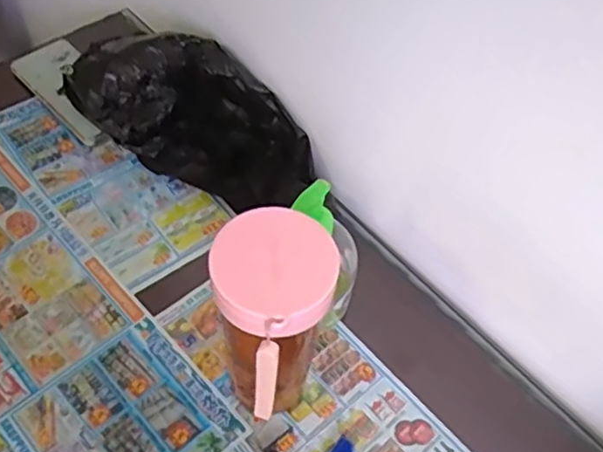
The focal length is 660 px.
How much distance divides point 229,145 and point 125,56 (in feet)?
0.470

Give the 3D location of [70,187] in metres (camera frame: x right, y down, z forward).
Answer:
(-0.251, -0.042, 0.709)

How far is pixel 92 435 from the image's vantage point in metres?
0.545

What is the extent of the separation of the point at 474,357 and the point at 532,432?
0.277 feet

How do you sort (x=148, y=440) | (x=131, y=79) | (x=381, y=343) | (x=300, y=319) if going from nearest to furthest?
(x=300, y=319)
(x=148, y=440)
(x=381, y=343)
(x=131, y=79)

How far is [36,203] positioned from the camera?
689 mm

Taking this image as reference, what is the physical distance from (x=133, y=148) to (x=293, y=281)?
14.41 inches

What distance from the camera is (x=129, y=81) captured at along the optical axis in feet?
2.243

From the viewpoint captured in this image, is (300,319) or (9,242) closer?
(300,319)

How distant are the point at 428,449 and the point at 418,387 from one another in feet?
0.206

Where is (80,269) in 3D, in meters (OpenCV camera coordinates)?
(-0.218, 0.043, 0.644)

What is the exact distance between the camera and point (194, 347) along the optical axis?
59.6cm

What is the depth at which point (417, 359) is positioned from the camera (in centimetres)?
61.0

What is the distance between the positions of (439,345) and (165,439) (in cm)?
26.0

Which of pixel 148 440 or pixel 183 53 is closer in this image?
pixel 148 440

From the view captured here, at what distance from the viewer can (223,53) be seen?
70.6cm

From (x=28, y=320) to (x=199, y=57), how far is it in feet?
1.042

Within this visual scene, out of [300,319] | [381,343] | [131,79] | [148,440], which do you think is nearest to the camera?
[300,319]

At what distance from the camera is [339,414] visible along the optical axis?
0.569 meters

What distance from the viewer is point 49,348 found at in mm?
591

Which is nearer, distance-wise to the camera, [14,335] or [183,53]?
[14,335]

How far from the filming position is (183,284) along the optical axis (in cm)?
63.1

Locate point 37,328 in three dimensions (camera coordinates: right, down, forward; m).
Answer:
(-0.244, 0.095, 0.602)
